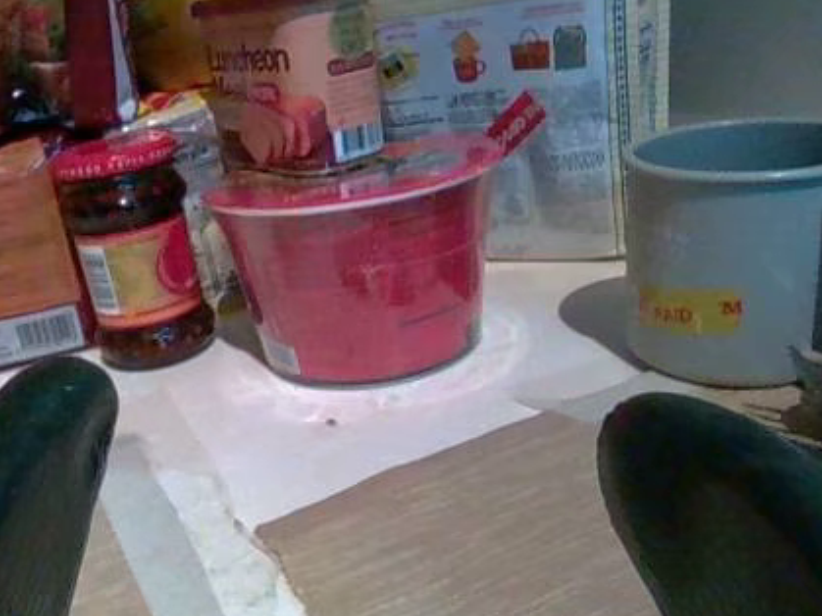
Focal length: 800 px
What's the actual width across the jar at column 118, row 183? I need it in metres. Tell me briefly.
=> A gripper closing on the jar at column 118, row 183 needs an opening of about 0.050m.
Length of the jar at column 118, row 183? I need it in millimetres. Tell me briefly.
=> The estimate for the length of the jar at column 118, row 183 is 110mm.
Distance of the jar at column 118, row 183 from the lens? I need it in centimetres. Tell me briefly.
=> The distance between the lens and the jar at column 118, row 183 is 36.0cm.
